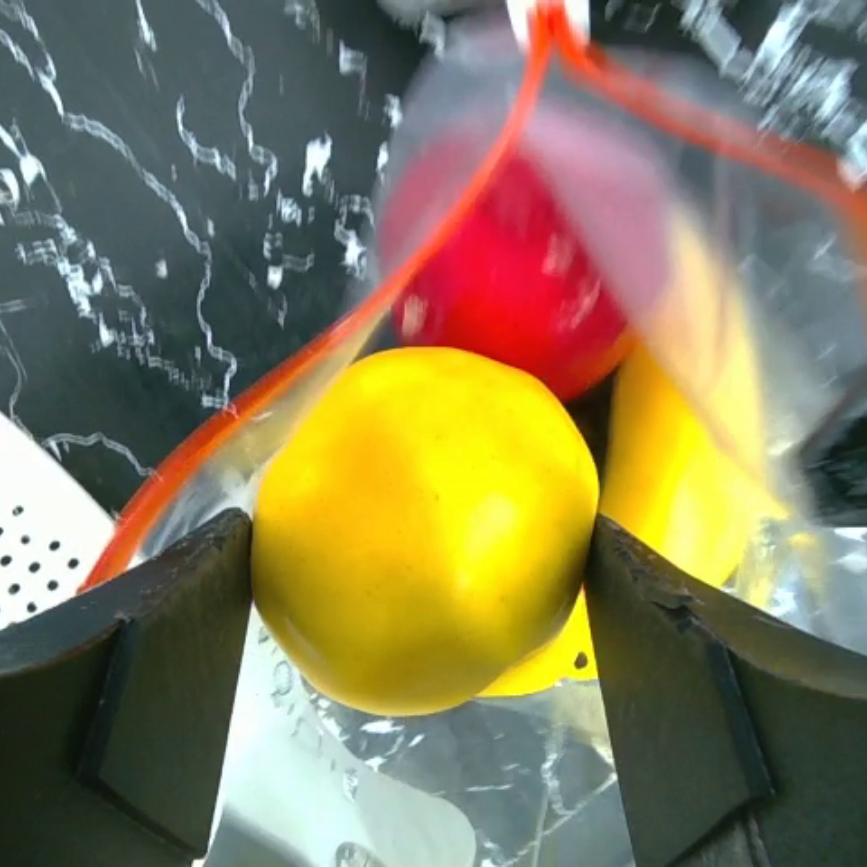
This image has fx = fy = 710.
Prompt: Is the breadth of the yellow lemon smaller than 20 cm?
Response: yes

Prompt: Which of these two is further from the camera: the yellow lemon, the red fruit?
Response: the red fruit

